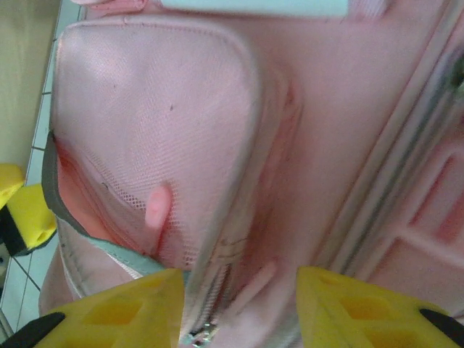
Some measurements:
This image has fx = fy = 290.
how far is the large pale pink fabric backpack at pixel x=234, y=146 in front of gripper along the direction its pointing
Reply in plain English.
The forward distance from the fingertips along the approach axis to the large pale pink fabric backpack at pixel x=234, y=146 is 3.2 cm.
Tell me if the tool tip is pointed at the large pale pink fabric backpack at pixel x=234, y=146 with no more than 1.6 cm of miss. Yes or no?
no
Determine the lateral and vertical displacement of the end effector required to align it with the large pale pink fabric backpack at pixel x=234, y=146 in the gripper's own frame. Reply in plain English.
To center the large pale pink fabric backpack at pixel x=234, y=146 on the tool axis, the gripper moves 0.1 cm to the left and 3.5 cm up.
